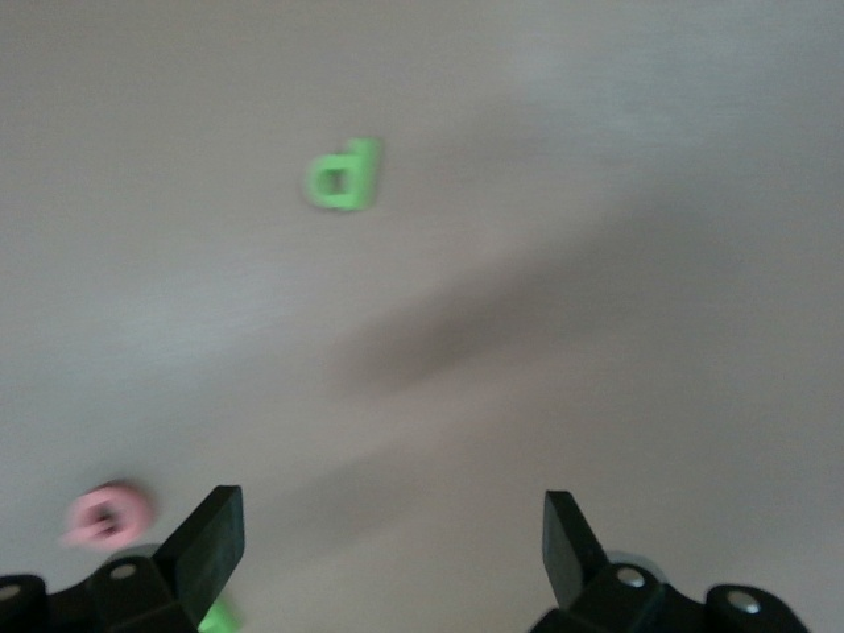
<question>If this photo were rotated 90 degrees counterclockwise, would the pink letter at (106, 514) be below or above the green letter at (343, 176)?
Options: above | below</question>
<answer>below</answer>
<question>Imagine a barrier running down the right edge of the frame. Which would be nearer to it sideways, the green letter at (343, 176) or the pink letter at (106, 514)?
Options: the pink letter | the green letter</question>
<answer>the green letter</answer>
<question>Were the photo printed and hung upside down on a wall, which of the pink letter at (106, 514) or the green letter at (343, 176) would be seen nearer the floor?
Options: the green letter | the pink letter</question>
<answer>the green letter</answer>
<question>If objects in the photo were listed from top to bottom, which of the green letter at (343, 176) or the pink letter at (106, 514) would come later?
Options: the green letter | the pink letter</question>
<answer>the pink letter</answer>
